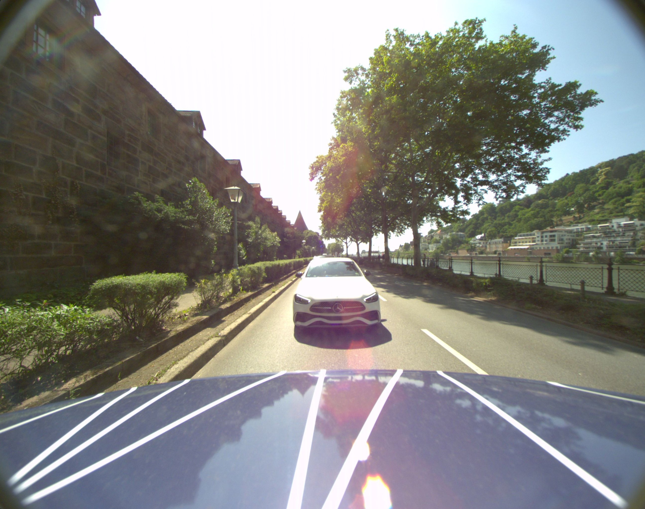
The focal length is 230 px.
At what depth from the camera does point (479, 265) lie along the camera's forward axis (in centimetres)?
1476

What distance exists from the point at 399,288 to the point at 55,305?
11814 millimetres

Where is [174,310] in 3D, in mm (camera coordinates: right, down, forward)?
(-2492, 887, 3771)

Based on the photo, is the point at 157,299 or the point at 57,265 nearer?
the point at 157,299

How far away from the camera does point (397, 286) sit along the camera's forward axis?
1194 centimetres

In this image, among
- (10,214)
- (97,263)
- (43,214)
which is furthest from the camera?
(97,263)

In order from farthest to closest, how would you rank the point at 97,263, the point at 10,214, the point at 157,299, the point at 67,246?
the point at 97,263, the point at 67,246, the point at 10,214, the point at 157,299

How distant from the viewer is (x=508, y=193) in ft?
59.0

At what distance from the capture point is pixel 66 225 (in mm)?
6799

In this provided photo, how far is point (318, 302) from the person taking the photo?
14.1ft

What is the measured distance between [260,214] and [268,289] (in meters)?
21.1

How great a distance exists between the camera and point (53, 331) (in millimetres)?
2265

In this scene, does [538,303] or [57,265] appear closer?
[538,303]

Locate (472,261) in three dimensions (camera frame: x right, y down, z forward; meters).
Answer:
(10.17, 0.33, 15.46)

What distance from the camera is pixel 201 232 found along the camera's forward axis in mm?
11020

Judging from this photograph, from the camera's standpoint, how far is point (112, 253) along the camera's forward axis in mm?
7689

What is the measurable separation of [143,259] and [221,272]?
9.56 meters

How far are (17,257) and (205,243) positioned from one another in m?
6.16

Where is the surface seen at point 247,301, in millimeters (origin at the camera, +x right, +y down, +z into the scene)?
(-2213, 1284, 6567)

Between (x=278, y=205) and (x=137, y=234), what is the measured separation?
40.2 m

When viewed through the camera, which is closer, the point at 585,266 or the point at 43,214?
the point at 43,214

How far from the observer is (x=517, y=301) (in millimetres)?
6973

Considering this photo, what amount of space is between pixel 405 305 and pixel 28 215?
10.9 meters
